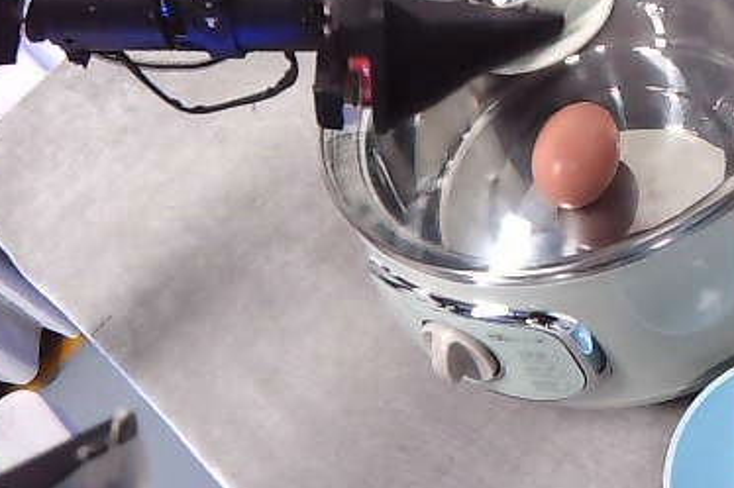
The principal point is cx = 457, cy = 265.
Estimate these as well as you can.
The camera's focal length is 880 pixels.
Give the brown egg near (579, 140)'s coordinates in the camera frame, in inches, with axes x right, y down, z forward.
Answer:
2.3, -2.4, 16.5
Estimate the camera-relative 3D coordinates of the lid. Units: inches. Axes: x right, y down, z forward.
Answer:
4.9, -4.0, 17.2
